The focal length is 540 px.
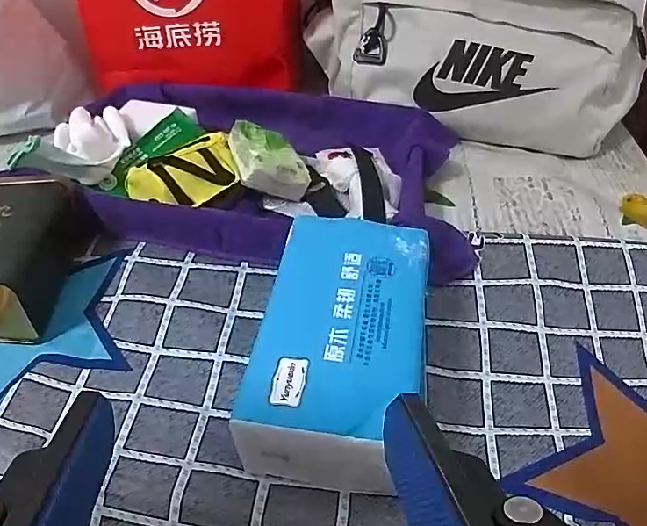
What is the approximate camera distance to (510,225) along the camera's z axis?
44.2 centimetres

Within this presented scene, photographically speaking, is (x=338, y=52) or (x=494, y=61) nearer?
(x=494, y=61)

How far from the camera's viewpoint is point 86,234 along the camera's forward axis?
406 mm

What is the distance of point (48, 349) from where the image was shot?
1.089 feet

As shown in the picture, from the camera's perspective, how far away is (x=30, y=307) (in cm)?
32.0

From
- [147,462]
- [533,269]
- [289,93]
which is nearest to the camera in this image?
[147,462]

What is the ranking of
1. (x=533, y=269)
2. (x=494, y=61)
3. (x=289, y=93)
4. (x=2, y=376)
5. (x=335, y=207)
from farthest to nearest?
(x=289, y=93) > (x=494, y=61) > (x=335, y=207) > (x=533, y=269) > (x=2, y=376)

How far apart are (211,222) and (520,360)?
9.23 inches

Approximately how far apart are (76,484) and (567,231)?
0.441 m

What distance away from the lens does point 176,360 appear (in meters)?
0.333

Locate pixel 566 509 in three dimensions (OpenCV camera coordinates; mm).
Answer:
(136, 131, 251)

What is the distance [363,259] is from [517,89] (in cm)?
29.3

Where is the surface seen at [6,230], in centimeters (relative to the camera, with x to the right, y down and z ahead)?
(-21.9, -2.3, 32.8)

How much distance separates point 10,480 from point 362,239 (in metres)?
0.268

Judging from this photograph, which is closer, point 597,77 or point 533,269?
point 533,269

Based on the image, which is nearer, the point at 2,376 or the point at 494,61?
the point at 2,376

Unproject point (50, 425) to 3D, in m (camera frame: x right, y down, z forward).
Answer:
(-0.163, 0.100, 0.286)

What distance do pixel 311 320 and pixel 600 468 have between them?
0.192 m

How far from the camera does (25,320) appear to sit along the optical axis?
1.054 feet

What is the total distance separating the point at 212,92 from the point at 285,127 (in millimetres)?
89

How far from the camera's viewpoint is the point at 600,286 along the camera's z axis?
37.0 cm

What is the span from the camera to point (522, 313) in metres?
0.356

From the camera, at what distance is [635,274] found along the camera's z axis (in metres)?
0.373
